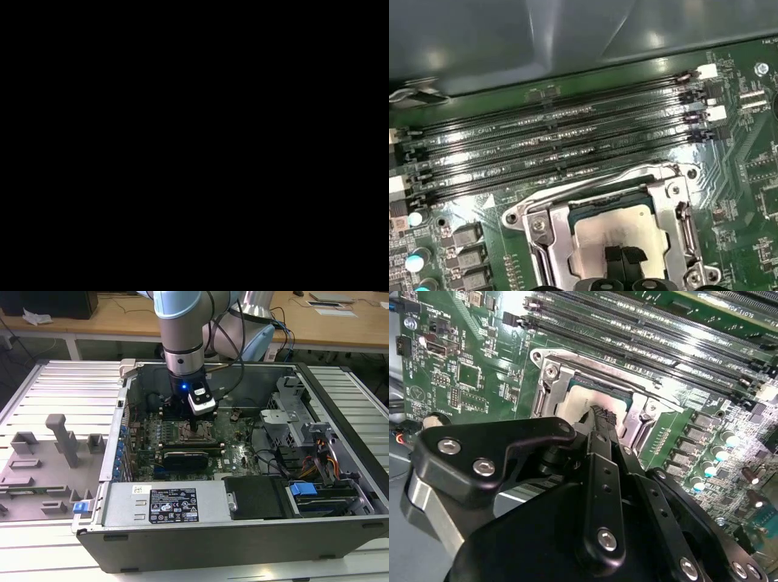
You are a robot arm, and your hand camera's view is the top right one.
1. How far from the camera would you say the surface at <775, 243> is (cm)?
18.6 centimetres
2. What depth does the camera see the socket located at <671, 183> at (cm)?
17.3 centimetres
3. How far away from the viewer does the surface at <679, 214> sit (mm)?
173 millimetres
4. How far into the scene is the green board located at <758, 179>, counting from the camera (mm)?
183 millimetres
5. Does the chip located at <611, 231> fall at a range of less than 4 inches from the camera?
no
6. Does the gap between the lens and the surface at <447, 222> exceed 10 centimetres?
yes
